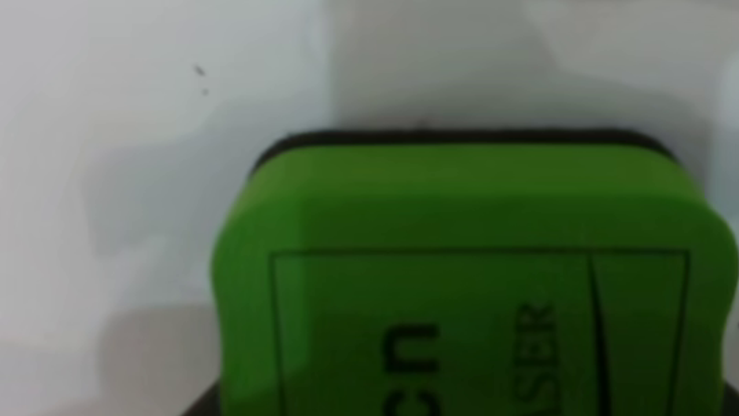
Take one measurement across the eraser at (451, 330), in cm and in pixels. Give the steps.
Actual span ≈ 5.5 cm
Edge pixels: (220, 330), (723, 330)
Span in the image = 723 - 220 = 503 px
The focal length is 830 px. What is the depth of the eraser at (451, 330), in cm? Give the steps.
Depth = focal length · actual span / span in the image = 830 · 5.5 / 503 = 9.1 cm
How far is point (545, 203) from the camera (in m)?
0.087
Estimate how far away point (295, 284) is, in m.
0.089
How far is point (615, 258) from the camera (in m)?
0.088
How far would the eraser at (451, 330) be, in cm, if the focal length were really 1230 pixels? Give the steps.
Depth = focal length · actual span / span in the image = 1230 · 5.5 / 503 = 13.4 cm
